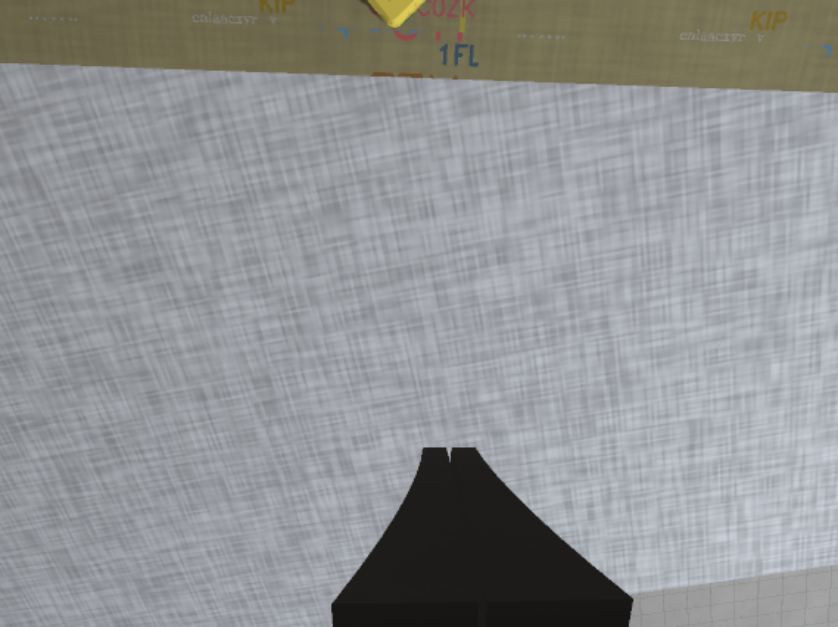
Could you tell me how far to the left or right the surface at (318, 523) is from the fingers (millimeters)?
Left by 51 mm.

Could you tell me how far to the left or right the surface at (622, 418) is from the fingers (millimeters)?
Right by 95 mm.

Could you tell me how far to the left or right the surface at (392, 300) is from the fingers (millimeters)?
Left by 12 mm.

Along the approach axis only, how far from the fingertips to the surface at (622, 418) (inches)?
5.7 in.

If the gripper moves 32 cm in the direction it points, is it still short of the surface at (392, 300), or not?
No.

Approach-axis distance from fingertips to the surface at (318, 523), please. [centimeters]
14.7 cm.

